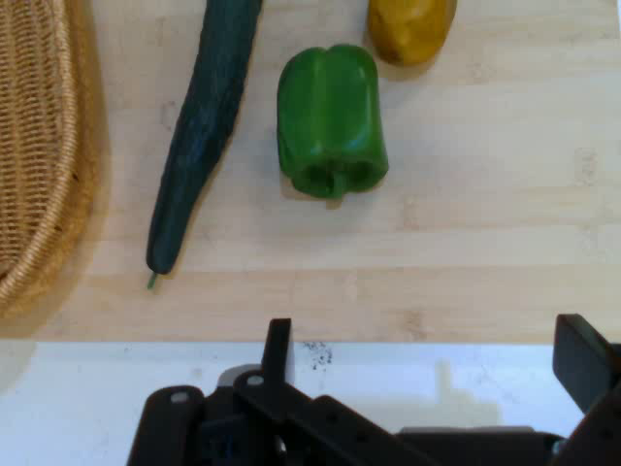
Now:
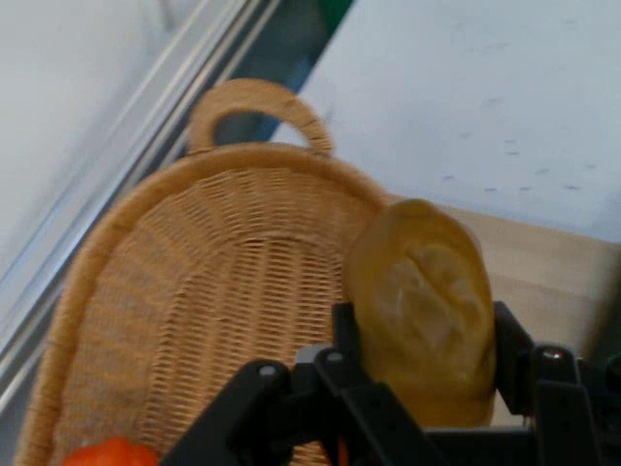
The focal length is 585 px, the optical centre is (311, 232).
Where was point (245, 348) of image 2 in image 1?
out of view
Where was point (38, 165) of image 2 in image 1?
out of view
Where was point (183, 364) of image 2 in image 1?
out of view
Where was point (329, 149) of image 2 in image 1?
out of view
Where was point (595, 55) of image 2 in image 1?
out of view
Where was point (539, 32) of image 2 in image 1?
out of view
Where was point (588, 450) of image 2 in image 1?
on the gripper
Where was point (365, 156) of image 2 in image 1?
out of view
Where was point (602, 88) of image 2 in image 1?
out of view
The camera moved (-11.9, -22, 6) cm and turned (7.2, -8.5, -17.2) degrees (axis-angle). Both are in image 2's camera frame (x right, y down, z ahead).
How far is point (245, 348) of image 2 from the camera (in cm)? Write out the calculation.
Same point in image 1: out of view, so can't triangulate
Depth ≈ 43.8 cm
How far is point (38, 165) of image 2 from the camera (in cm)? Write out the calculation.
Same point in image 1: out of view, so can't triangulate
Depth ≈ 55.4 cm
